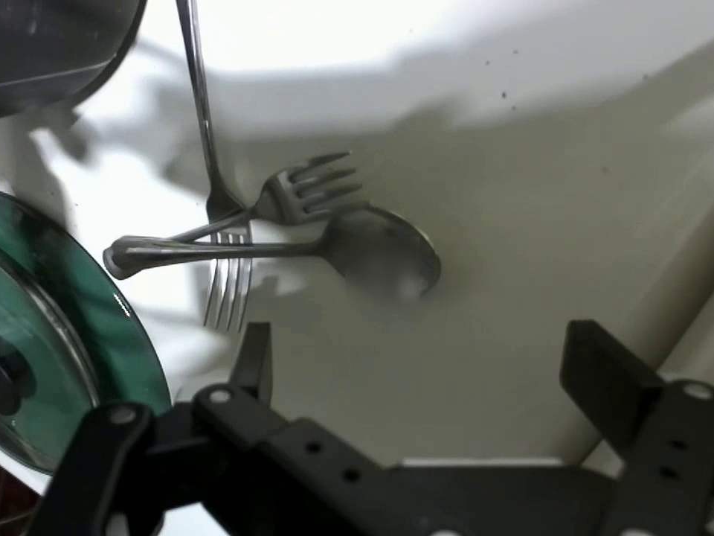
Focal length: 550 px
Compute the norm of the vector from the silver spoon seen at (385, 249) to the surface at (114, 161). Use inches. about 5.8 inches
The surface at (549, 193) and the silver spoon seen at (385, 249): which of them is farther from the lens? the silver spoon seen at (385, 249)
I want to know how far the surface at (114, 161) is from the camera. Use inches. about 10.5 inches
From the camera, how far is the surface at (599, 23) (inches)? about 6.5 inches
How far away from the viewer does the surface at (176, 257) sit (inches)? about 10.6 inches
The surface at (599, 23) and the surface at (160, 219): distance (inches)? about 8.1 inches
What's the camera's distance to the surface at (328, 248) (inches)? about 9.2 inches
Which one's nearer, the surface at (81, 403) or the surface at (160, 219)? the surface at (160, 219)
